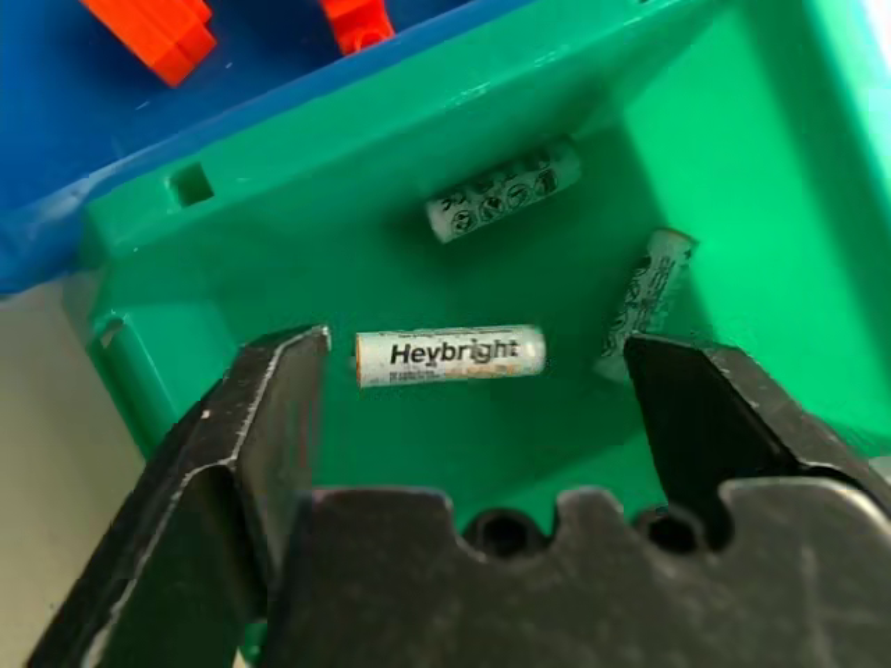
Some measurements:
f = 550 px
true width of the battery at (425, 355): 1.3 centimetres
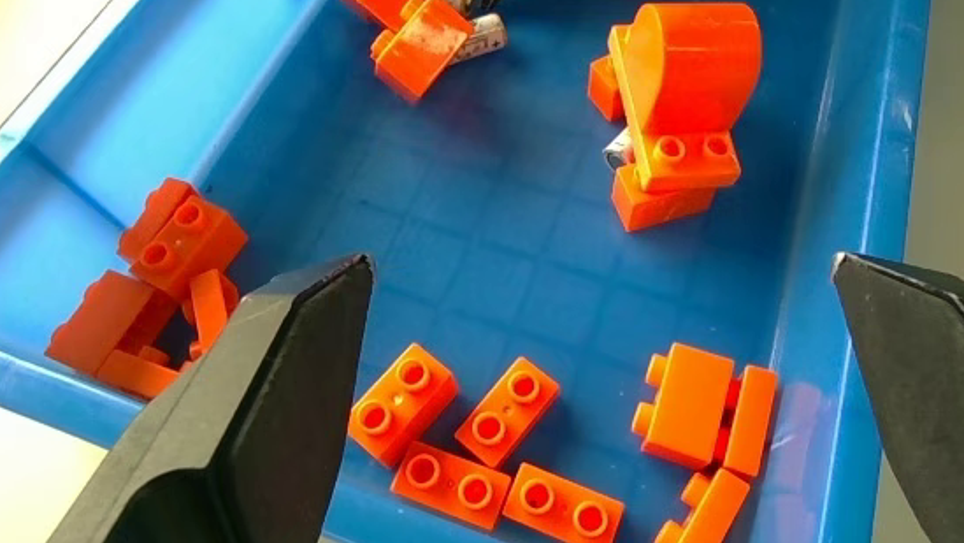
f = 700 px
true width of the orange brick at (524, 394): 1.5 centimetres
